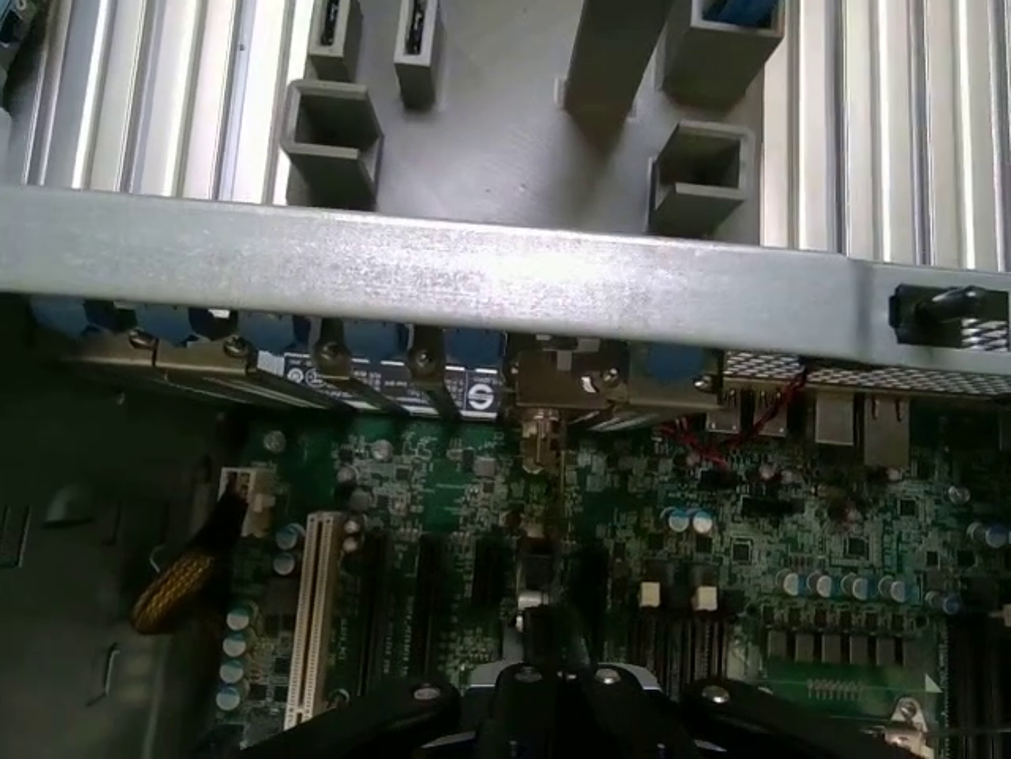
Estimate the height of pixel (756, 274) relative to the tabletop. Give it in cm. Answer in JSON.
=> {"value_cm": 17.3}
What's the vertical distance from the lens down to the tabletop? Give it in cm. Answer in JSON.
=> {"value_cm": 26.3}
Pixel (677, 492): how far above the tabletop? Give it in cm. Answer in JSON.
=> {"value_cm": 2.0}
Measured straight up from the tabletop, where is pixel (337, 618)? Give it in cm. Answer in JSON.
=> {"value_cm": 1.9}
